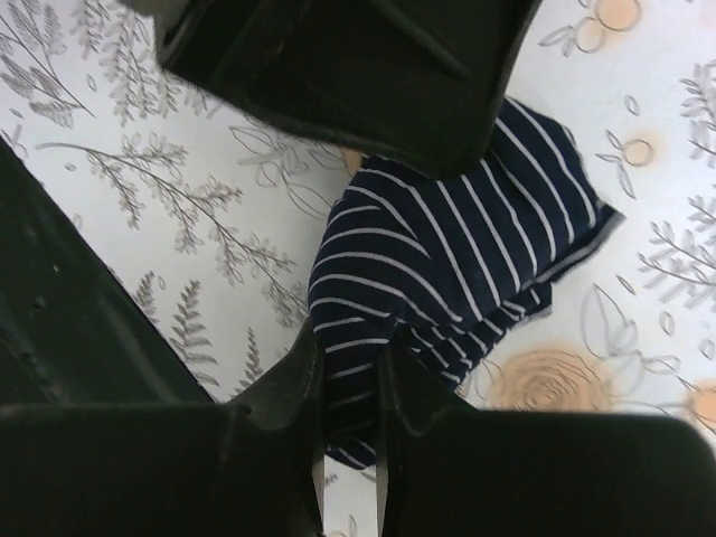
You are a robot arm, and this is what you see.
Input: From the camera's point of view, which is nearer: point [327, 267] or point [248, 238]? Answer in JSON.
Output: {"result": "point [327, 267]"}
Input: How much more distant from the viewpoint is point [251, 226] than point [397, 29], in cm? Answer in JSON.
Output: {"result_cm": 8.3}
Input: In the actual world, point [538, 429] is how far from point [251, 226], in cm? Answer in JSON.
Output: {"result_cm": 14.5}
Input: What is the distance between the camera and point [538, 429], in cm? Answer in JSON.
Output: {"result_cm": 3.3}
